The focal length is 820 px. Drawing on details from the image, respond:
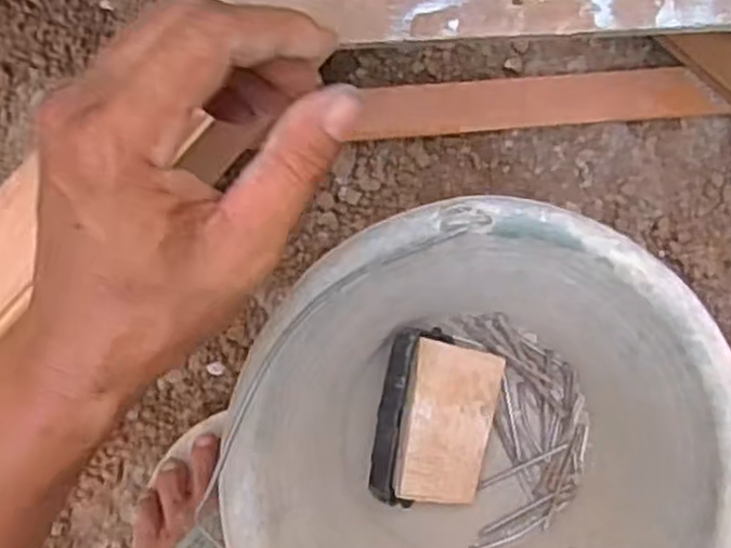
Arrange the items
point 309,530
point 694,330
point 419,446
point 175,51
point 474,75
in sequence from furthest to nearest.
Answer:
point 474,75
point 419,446
point 309,530
point 694,330
point 175,51

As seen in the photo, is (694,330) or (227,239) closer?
(227,239)

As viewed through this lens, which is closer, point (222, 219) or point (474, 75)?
point (222, 219)

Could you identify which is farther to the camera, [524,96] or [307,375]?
[524,96]

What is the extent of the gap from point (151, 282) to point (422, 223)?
17.4 centimetres

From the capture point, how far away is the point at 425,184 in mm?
575

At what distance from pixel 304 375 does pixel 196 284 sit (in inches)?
6.77

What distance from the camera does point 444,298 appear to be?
0.56 metres

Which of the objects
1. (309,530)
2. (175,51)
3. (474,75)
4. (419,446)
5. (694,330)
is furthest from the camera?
(474,75)

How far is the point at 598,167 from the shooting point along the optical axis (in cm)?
56.3

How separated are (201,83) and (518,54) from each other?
37.3 cm

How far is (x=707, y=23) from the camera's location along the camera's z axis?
41.4cm

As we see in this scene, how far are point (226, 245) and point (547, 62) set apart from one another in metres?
0.38

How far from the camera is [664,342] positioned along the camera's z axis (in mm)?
424

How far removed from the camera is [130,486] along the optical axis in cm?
56.3

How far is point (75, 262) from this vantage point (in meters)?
0.27

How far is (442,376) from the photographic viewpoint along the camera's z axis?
52.3 cm

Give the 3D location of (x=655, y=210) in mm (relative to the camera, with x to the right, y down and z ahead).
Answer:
(206, -45, 564)

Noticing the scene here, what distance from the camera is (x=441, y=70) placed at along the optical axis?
1.919 feet

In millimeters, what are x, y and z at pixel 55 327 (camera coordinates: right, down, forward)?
(-100, 17, 280)

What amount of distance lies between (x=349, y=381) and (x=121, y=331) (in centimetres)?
26.6

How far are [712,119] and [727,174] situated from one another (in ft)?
0.14

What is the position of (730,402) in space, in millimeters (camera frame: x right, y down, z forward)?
(182, 64, 395)
